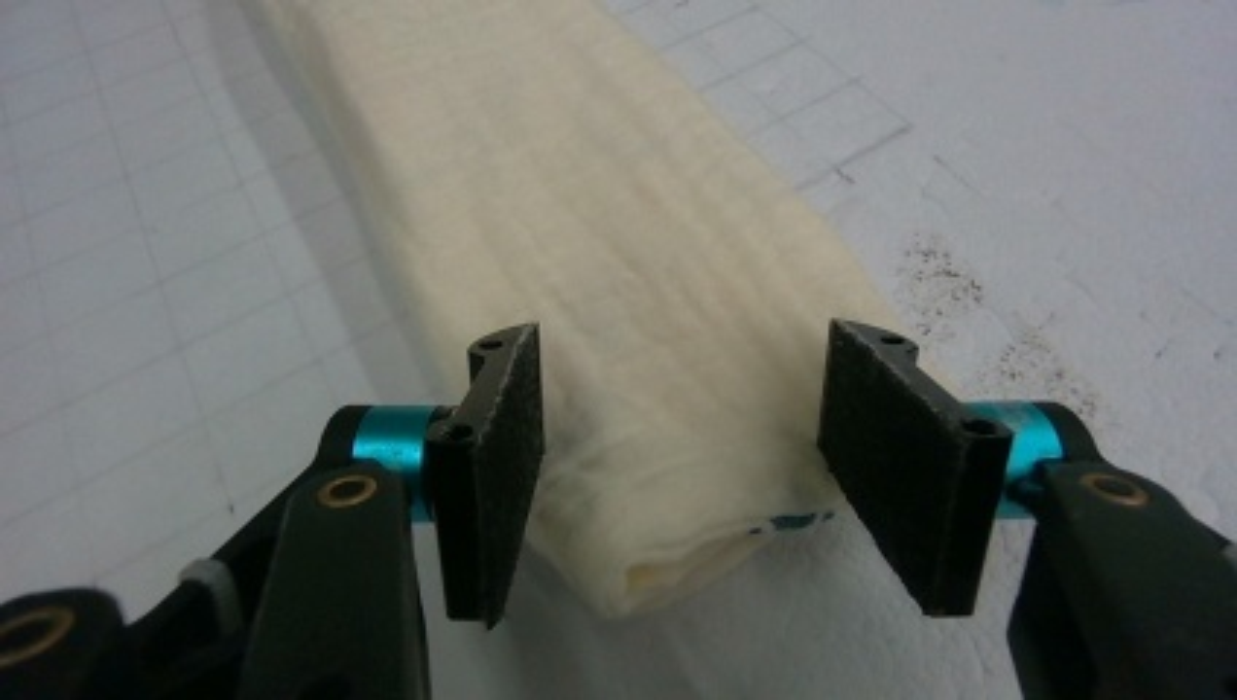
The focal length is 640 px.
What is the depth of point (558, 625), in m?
0.100
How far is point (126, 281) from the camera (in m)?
0.139
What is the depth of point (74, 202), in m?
0.152
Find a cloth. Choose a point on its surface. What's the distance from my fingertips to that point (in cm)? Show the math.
Where the fingertips would meet: pixel (667, 386), depth ≈ 11.2 cm
Cloth: pixel (573, 205), depth ≈ 13.0 cm
Forward = object depth − fingertip depth = 13.0 − 11.2 = 1.8 cm
Right of the fingertips ≈ -1.8 cm
Down from the fingertips ≈ -3.6 cm
Distance = √(forward² + right² + down²) = √(1.8² + (-1.8)² + (-3.6)²) = 4.4 cm
